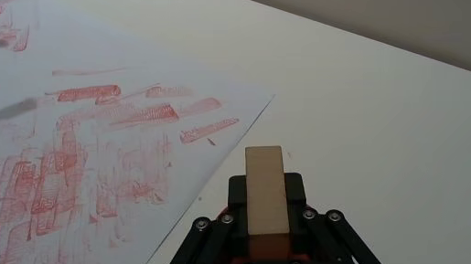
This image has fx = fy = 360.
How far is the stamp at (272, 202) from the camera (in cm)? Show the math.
True size ≈ 1.7 cm
Opposite edges: (246, 204), (287, 201)
Size in the image = sqrt((287 - 246)^2 + (204 - 201)^2) = 41 px
Distance = focal length * true size / size in the image = 360 * 1.7 / 41 = 14.9 cm
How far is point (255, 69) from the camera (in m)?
0.287
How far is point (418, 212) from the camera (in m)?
0.210
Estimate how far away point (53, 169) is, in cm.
20.5
